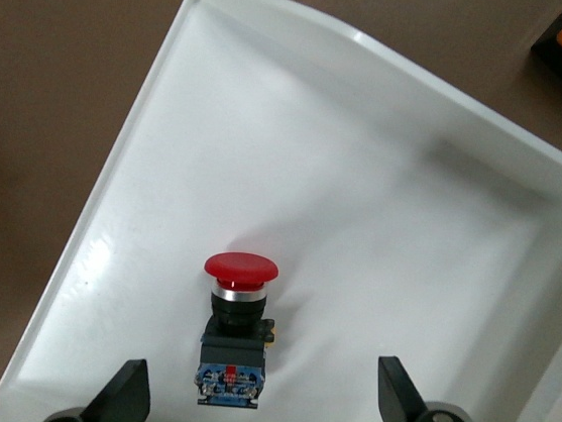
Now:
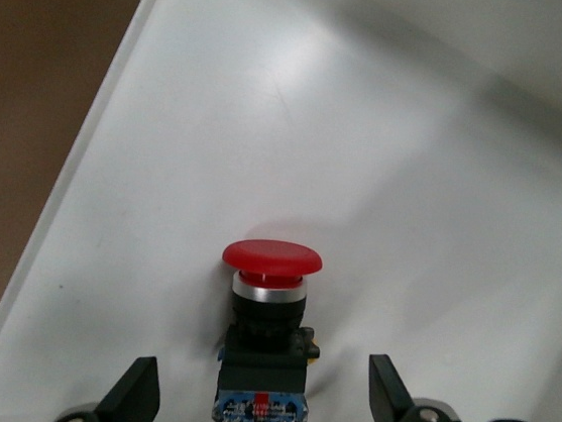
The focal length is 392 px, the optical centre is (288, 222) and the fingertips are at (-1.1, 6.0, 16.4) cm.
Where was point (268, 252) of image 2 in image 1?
[238, 265]
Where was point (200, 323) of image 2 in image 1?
[188, 311]
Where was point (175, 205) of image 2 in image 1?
[171, 224]
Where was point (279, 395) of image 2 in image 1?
[244, 368]
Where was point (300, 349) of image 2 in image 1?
[260, 335]
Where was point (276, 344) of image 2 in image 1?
[243, 331]
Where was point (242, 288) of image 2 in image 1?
[218, 290]
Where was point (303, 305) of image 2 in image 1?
[263, 302]
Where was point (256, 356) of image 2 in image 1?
[227, 339]
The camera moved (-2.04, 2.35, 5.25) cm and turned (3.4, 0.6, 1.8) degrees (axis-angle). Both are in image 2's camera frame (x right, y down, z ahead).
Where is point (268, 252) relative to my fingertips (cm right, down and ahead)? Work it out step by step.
In image 1: (238, 265)
Lens distortion: small
With the camera's turn undone = (238, 265) rotated by (-3.4, -0.6, -1.8) degrees = (235, 290)
Disparity in y = 290 - 252 = 38 px
Pixels from centre = 290 - 222 = 68 px
Depth = (focal length × move down - pixels from centre × move ahead) / disparity = (392 × 2.35 - 68 × 5.25) / 38 = (921.2 - 357) / 38 = 564.2 / 38 = 14.8 cm
Right of the camera = (x - centre x) × depth / focal length = (268 - 288) × 14.8 / 392 = -0.8 cm
Down from the camera = (y - centre y) × depth / focal length = (252 - 222) × 14.8 / 392 = 1.1 cm
From the fingertips = (right, down, depth) - fingertips = (-0.8, 1.1, 14.8) - (-1.1, 6.0, 16.4) = (0.3, -4.9, -1.6) cm
Between the fingers? no
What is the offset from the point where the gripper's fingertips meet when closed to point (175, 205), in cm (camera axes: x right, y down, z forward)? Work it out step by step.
In image 1: (171, 224)
Lens distortion: small
With the camera's turn undone = (171, 224) rotated by (-3.4, -0.6, -1.8) degrees = (167, 251)
Disparity in y = 251 - 205 = 46 px
Pixels from centre = 251 - 222 = 29 px
Depth = (focal length × move down - pixels from centre × move ahead) / disparity = (392 × 2.35 - 29 × 5.25) / 46 = (921.2 - 152.25) / 46 = 768.95 / 46 = 16.7 cm
Right of the camera = (x - centre x) × depth / focal length = (175 - 288) × 16.7 / 392 = -4.8 cm
Down from the camera = (y - centre y) × depth / focal length = (205 - 222) × 16.7 / 392 = -0.7 cm
From the fingertips = (right, down, depth) - fingertips = (-4.8, -0.7, 16.7) - (-1.1, 6.0, 16.4) = (-3.7, -6.7, 0.3) cm
Between the fingers? no
